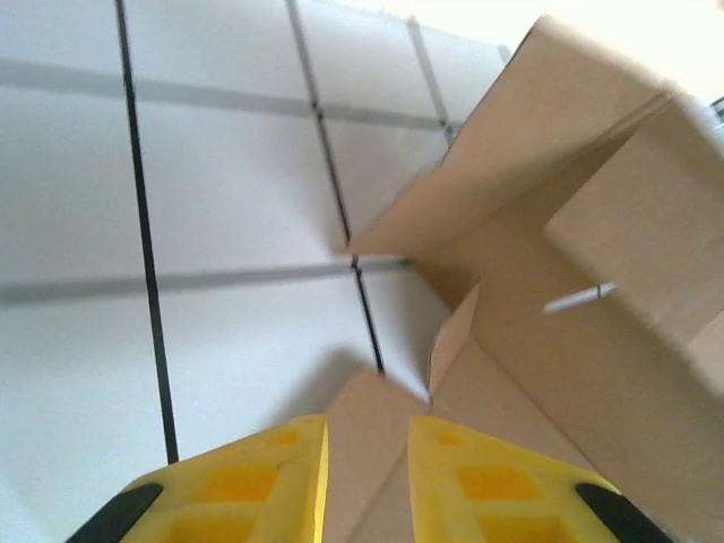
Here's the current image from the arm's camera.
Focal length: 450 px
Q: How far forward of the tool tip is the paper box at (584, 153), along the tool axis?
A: Along the tool axis, the paper box sits beyond the tool tip by 3.7 inches.
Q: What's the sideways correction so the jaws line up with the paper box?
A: Centering the tool tip on the paper box calls for a sideways translation of 3.1 inches right.
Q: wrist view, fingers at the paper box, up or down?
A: In image space, the end effector points at the paper box after moving up.
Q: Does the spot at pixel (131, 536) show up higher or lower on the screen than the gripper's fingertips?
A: In the photo, the spot at pixel (131, 536) appears lower than the gripper's fingertips.
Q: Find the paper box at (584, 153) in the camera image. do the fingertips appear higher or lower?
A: The fingertips are lower in the camera image.
